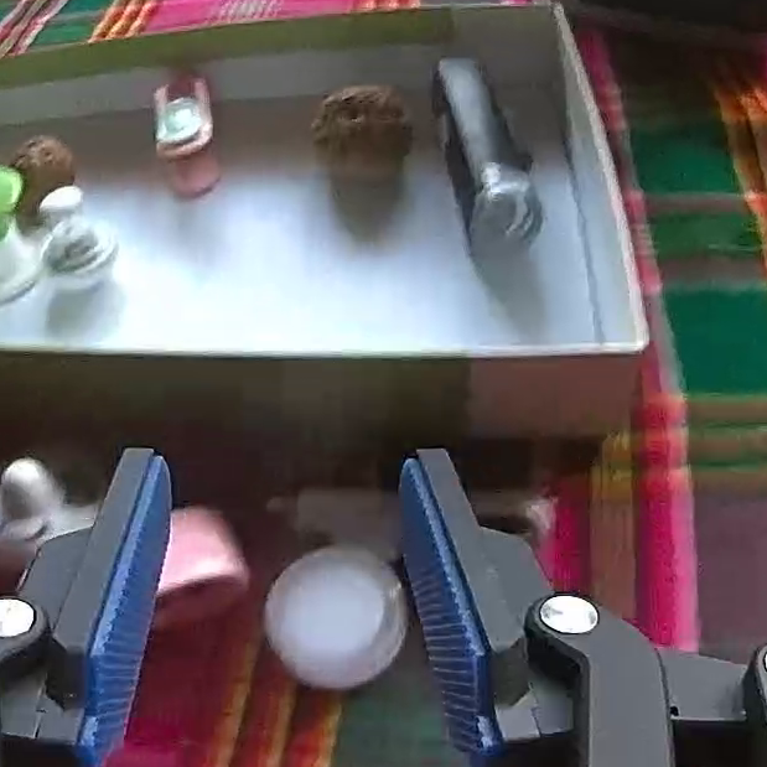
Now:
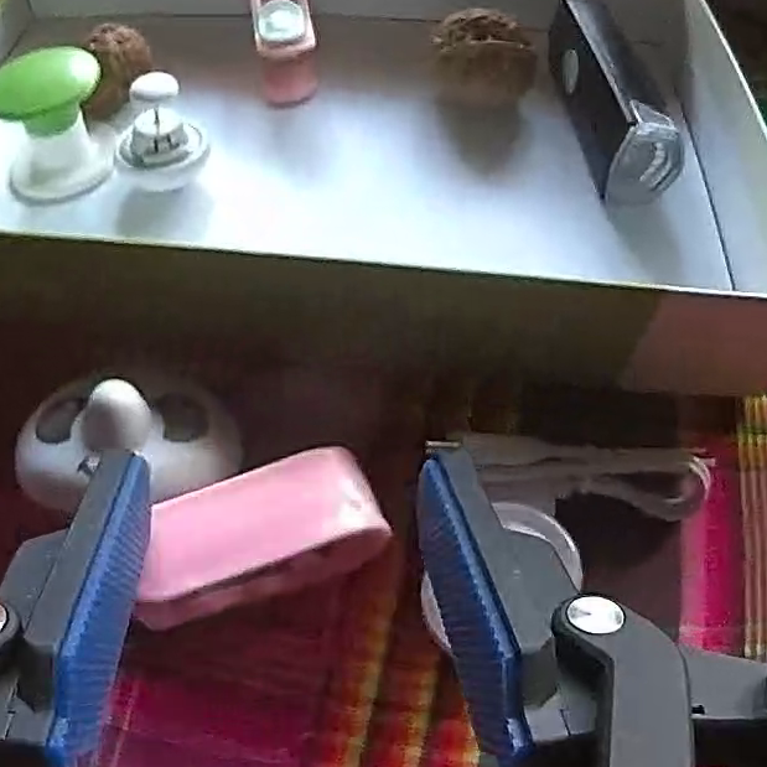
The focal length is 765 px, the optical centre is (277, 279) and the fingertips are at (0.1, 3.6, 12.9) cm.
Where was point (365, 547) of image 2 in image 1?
[229, 588]
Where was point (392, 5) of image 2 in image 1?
[290, 85]
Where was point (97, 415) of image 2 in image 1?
[8, 490]
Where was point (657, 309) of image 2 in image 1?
[469, 375]
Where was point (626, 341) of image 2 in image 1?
[456, 404]
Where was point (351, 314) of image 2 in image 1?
[230, 392]
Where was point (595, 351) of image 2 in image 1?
[433, 412]
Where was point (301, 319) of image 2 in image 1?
[190, 398]
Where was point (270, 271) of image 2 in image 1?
[161, 364]
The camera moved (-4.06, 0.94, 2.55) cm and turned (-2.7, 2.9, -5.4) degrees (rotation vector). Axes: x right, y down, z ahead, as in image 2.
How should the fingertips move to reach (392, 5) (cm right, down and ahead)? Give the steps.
Match in image 1: (290, 85)
Lens distortion: significant, but it mostly cancels in the depth
With the camera's turn undone = (290, 85) rotated by (2.7, -2.9, 5.4) degrees = (271, 47)
Shift in x = 271 - 392 = -121 px
Pixels from centre = 271 - 277 = -6 px
Depth = (focal length * move right - pixels from centre * move ahead) / shift = (765 * (-4.06) - (-6) * 2.55) / (-121) = (-3105.9 - (-15.3)) / (-121) = -3090.6 / (-121) = 25.5 cm
Right of the camera: about 4.0 cm
Down from the camera: about -9.7 cm
From the fingertips = (right, down, depth) - fingertips = (4.0, -9.7, 25.5) - (0.1, 3.6, 12.9) = (3.9, -13.3, 12.6) cm
Between the fingers? no
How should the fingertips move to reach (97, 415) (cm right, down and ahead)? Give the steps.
Match in image 1: (8, 490)
Lens distortion: too large to triangulate
Depth by eye: about 13.6 cm
Right of the camera = (x - centre x) * depth / focal length = (97 - 277) * 13.6 / 765 = -3.2 cm
Down from the camera = (y - centre y) * depth / focal length = (415 - 279) * 13.6 / 765 = 2.4 cm
From the fingertips = (right, down, depth) - fingertips = (-3.2, 2.4, 13.6) - (0.1, 3.6, 12.9) = (-3.3, -1.2, 0.7) cm
Between the fingers? maybe
